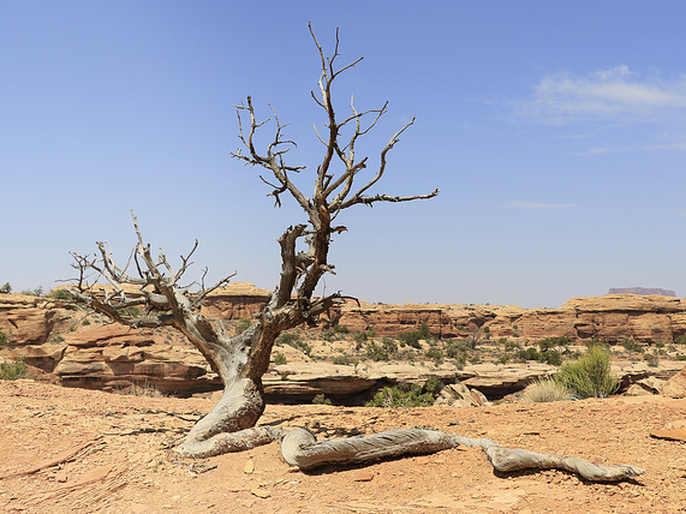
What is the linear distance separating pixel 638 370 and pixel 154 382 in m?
21.4

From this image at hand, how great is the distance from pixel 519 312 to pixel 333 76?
6490cm

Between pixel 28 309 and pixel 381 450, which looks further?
pixel 28 309

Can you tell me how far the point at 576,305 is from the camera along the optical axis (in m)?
62.4

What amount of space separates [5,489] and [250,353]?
12.3 feet

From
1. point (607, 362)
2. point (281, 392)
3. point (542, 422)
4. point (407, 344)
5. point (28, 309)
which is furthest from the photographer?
point (407, 344)

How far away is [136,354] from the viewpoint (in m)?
21.9

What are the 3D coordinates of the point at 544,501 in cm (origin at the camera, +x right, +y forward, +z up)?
(165, 418, -200)

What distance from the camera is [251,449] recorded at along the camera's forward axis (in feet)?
21.8

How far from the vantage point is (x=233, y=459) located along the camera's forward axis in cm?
627

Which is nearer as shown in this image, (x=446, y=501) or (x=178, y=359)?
(x=446, y=501)

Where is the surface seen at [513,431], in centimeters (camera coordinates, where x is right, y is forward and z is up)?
(218, 651, -224)

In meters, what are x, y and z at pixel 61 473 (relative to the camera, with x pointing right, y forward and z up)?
(-3.48, 6.15, -2.68)

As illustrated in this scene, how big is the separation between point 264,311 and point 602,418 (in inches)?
200

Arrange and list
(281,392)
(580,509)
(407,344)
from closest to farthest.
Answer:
(580,509)
(281,392)
(407,344)

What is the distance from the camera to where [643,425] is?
620 cm

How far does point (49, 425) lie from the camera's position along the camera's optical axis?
7664 mm

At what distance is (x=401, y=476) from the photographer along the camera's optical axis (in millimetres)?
5098

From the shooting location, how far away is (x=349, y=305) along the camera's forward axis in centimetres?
6491

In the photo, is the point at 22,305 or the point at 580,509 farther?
the point at 22,305

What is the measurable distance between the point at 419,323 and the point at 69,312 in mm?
40047

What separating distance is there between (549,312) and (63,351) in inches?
2195

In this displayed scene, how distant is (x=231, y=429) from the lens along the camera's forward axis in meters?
7.73
